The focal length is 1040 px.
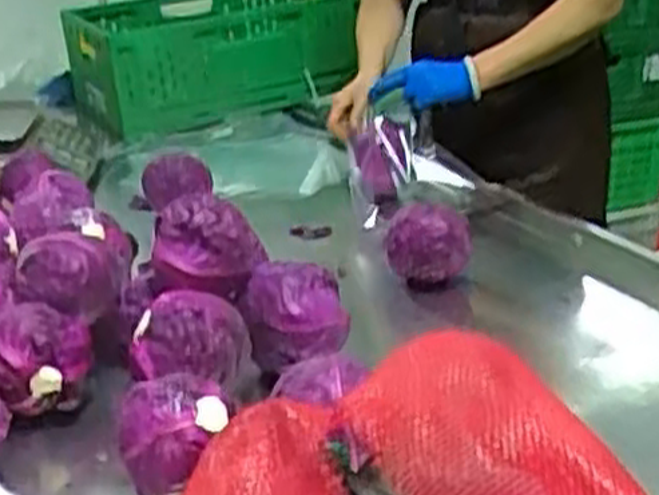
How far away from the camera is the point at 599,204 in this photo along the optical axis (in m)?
2.325

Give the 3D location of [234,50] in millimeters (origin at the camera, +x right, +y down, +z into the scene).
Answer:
(-180, -374, 1962)

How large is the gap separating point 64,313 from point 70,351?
4.0 centimetres

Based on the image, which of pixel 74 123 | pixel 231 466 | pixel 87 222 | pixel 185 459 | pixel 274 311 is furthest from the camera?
pixel 74 123

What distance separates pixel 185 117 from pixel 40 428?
1.298m

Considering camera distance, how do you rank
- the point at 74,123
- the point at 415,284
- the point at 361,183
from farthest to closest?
the point at 74,123
the point at 361,183
the point at 415,284

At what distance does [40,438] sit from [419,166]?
1128mm

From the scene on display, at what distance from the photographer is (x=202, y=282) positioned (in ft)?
3.601

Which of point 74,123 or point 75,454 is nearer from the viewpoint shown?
point 75,454

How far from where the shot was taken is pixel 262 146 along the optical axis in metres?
2.231

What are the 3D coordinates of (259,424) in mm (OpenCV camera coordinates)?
(-53, 135, 790)

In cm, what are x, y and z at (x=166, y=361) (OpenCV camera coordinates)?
(-16.5, 11.6, 104.8)

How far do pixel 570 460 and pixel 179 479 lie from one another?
0.372 m

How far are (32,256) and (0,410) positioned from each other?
0.230 m

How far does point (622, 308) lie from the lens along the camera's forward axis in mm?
1279

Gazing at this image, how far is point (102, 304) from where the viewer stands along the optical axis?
1122 millimetres

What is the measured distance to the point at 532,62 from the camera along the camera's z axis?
1828 millimetres

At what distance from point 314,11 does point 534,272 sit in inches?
45.76

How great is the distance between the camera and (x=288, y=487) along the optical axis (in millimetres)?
737

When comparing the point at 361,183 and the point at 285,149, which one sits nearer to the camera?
the point at 361,183

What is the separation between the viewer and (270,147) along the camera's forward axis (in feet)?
7.311

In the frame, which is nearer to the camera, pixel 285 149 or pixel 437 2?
pixel 285 149

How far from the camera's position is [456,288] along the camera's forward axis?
59.52 inches
